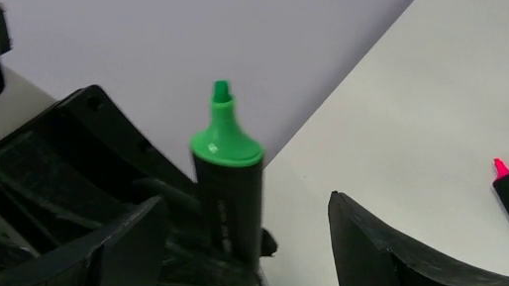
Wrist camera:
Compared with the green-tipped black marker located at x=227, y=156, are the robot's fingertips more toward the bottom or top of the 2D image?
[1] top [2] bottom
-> 2
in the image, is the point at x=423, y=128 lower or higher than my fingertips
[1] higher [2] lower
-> 1
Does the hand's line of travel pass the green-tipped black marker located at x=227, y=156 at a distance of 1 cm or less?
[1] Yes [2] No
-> 2
